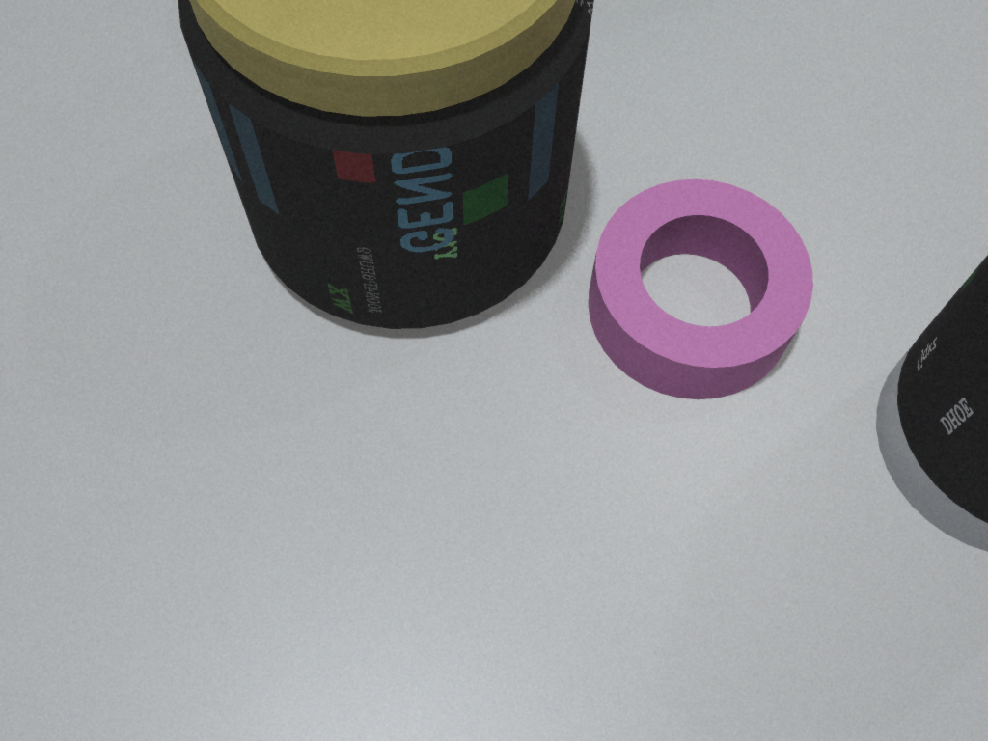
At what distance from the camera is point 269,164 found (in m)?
0.216

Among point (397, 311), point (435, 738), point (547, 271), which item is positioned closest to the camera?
point (435, 738)

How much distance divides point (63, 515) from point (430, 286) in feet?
0.340

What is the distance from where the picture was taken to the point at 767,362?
0.847 ft

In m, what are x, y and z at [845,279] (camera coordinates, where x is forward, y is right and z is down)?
(0.283, 0.094, -0.024)

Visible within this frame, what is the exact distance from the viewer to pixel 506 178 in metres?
0.223

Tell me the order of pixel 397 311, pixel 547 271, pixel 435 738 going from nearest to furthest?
1. pixel 435 738
2. pixel 397 311
3. pixel 547 271

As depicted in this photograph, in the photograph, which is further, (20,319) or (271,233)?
(20,319)

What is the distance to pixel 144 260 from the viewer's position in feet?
0.925

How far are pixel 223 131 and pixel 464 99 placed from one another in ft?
0.190

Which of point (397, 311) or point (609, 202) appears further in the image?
point (609, 202)

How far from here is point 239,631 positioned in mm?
241

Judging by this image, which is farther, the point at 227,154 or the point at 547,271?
the point at 547,271

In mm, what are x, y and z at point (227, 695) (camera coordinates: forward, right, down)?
(235, -59, 72)

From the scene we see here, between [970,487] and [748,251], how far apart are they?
79 mm

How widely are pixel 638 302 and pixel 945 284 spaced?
90 mm

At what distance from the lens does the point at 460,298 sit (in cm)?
25.9

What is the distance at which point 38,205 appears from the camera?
0.289m

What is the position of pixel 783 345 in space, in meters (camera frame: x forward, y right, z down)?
(0.256, 0.070, -0.006)

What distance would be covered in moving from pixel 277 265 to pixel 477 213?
0.209 ft

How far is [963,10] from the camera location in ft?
1.065

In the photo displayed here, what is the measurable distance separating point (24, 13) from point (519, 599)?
230 mm

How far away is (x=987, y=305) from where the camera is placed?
207mm
